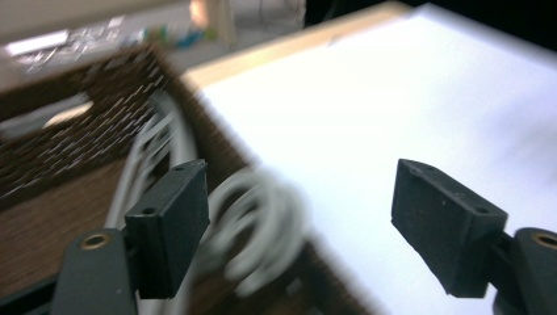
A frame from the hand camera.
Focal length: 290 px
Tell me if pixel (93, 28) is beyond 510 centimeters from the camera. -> Nope.
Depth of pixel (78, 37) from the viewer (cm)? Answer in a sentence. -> From where the picture was taken, pixel (78, 37) is about 200.2 centimeters away.
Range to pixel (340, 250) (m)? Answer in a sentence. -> Relative to the camera, pixel (340, 250) sits at a depth of 0.286 meters.
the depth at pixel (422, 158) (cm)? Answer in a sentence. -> The camera sees pixel (422, 158) at a depth of 36.9 centimeters.
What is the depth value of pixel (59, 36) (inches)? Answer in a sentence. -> Looking through the camera, pixel (59, 36) is about 79.3 inches away.
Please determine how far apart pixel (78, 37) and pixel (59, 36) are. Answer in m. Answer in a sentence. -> distance from pixel (78, 37) to pixel (59, 36) is roughly 0.141 meters
